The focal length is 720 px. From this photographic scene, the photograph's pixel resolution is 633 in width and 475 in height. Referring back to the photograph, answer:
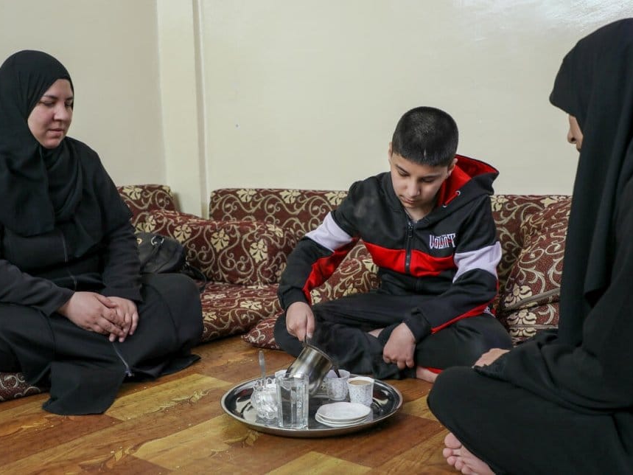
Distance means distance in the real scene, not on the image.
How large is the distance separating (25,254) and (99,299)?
0.29 m

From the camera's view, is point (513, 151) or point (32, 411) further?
point (513, 151)

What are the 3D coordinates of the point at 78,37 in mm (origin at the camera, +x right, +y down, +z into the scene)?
(-1257, -1057, 3757)

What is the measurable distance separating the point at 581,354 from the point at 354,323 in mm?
1264

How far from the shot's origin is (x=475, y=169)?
8.22 ft

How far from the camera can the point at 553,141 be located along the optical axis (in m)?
3.02

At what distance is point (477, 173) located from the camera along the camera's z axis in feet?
8.24

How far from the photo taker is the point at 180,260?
328cm

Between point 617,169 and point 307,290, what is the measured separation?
1317 mm

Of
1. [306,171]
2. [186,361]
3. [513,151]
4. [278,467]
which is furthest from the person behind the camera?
[306,171]

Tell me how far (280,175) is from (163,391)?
1826mm

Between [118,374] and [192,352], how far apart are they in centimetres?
49

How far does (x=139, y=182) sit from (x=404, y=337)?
2.37m

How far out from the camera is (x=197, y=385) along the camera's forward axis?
236 centimetres

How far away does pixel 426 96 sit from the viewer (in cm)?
331

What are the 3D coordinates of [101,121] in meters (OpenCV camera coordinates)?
(-1.18, -0.63, 3.89)

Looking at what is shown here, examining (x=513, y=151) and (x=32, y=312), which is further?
(x=513, y=151)

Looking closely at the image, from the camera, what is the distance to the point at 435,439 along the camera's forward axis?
1854 mm

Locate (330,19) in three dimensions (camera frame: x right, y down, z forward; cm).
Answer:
(7, -109, 358)

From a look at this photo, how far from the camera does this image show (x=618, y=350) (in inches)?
48.4

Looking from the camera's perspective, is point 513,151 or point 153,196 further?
point 153,196

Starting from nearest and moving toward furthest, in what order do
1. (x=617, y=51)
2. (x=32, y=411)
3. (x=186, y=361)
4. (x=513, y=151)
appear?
(x=617, y=51)
(x=32, y=411)
(x=186, y=361)
(x=513, y=151)

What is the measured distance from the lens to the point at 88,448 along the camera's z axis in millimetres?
1837
